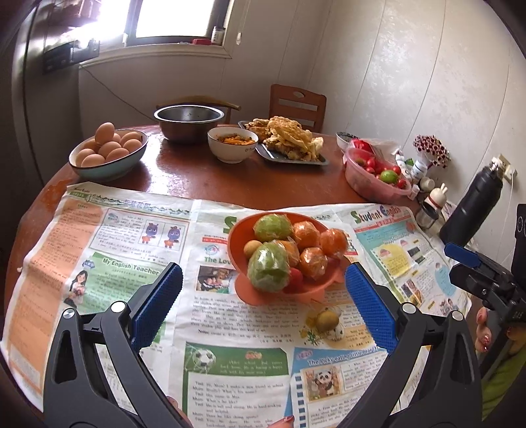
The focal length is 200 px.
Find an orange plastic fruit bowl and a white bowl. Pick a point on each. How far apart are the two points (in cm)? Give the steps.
Orange plastic fruit bowl: pixel (311, 290), depth: about 21.7 cm
White bowl: pixel (229, 153), depth: about 41.0 cm
Difference in the image plane: about 24.6 cm
Depth difference = 41.0 - 21.7 = 19.3 cm
Straight-line distance = sqrt(difference in the image plane^2 + depth difference^2) = sqrt(24.6^2 + 19.3^2) = 31.3 cm
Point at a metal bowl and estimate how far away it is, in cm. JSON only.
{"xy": [189, 123], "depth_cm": 41.2}
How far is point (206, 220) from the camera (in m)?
0.288
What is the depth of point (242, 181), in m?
0.400
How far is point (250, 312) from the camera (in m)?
0.204
